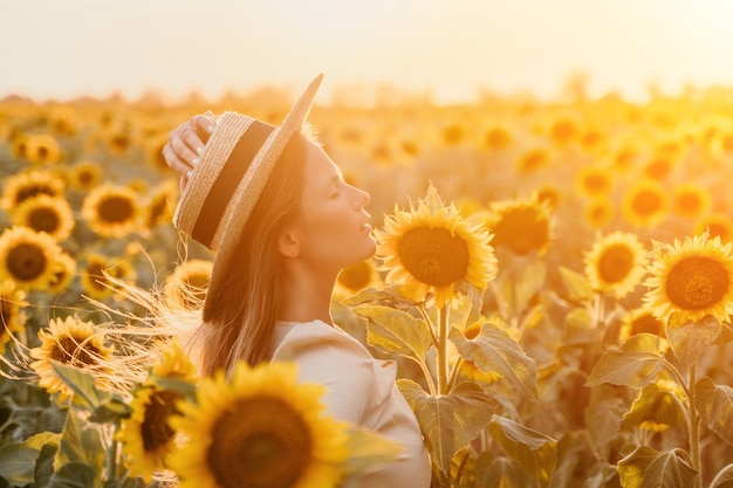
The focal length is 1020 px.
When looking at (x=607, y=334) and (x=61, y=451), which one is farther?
(x=607, y=334)

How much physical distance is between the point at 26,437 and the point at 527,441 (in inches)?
56.2

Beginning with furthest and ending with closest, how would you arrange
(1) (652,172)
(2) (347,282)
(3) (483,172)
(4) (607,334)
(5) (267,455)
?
(3) (483,172) → (1) (652,172) → (2) (347,282) → (4) (607,334) → (5) (267,455)

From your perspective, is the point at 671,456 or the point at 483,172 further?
the point at 483,172

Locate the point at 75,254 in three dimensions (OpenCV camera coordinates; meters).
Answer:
(-1.65, 0.06, 5.80)

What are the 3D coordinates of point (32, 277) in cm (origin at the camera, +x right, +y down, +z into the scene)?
(-134, 14, 412)

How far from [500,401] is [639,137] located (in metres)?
5.13

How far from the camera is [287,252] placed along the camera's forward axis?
2.29 m

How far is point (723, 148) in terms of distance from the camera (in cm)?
657

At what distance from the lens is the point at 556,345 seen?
3.54 meters

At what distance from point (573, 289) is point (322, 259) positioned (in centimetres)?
186

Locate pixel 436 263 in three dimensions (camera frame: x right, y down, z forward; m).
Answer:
(0.16, 0.04, 2.31)

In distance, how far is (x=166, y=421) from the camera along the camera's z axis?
4.75 feet

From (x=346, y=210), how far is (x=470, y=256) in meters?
0.30

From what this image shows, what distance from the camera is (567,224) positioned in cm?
686

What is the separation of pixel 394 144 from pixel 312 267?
9270 millimetres

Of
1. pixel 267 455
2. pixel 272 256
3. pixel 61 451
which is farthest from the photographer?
pixel 272 256

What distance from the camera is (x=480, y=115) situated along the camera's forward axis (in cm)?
1634

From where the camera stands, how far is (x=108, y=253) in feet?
19.6

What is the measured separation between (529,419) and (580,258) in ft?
9.36

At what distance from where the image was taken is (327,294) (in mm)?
2363

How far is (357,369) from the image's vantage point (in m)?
1.97

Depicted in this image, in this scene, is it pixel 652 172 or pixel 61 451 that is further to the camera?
pixel 652 172
